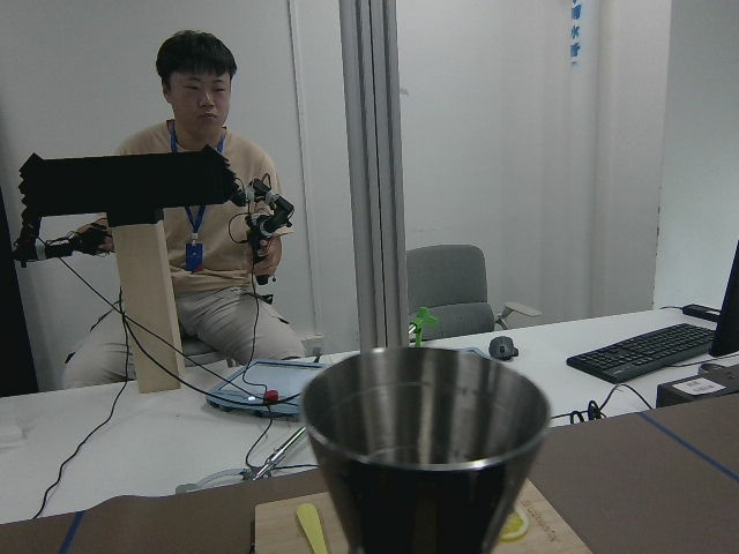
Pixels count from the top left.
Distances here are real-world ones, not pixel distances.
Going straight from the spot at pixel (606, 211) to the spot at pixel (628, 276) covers 31 centimeters.
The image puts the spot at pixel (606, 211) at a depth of 249 centimeters.
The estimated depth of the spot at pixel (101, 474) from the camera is 93 centimeters.
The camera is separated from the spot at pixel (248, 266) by 140 centimeters.
